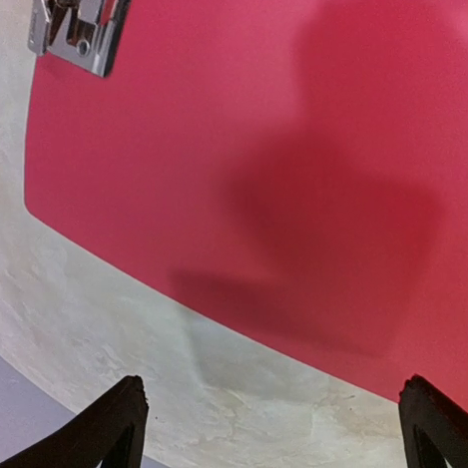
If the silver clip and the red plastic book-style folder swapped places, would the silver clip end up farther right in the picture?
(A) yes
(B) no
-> A
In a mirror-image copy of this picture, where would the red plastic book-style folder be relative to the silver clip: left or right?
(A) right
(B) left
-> B
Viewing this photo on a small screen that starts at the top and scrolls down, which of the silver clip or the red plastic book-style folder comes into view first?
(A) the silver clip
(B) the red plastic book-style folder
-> A
